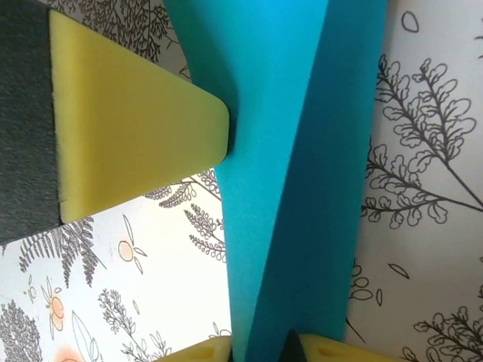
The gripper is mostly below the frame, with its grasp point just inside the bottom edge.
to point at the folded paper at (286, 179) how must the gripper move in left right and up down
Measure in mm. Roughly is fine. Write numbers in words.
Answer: four millimetres to the right, forty-six millimetres up
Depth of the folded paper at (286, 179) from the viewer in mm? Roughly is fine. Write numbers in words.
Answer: seventy-eight millimetres
